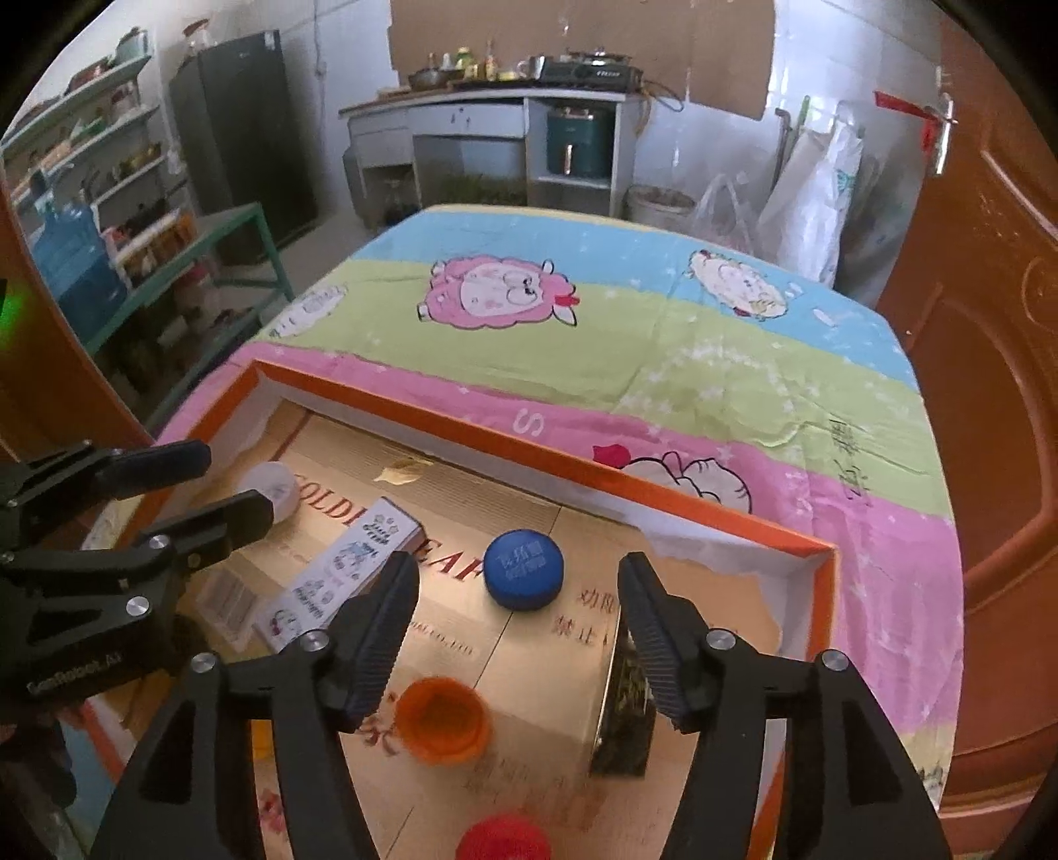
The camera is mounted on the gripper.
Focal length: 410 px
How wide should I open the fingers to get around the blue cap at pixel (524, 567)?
2.9 cm
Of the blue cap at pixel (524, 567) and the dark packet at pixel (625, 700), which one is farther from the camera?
the blue cap
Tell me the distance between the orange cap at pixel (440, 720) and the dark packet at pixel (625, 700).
5.9 cm
